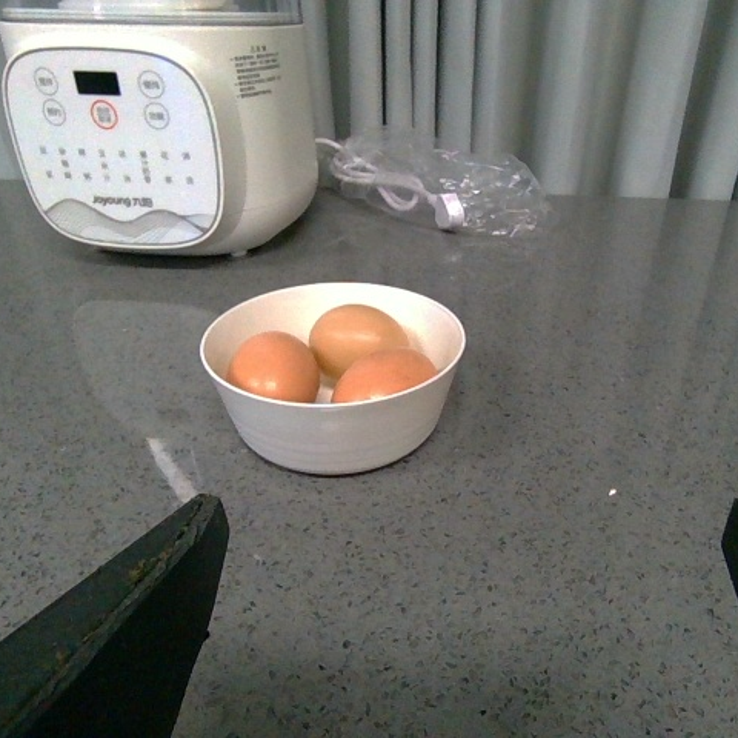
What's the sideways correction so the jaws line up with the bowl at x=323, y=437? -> left by 44 millimetres
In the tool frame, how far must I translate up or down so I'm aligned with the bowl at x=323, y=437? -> down by 73 millimetres
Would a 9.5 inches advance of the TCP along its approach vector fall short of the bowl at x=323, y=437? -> no
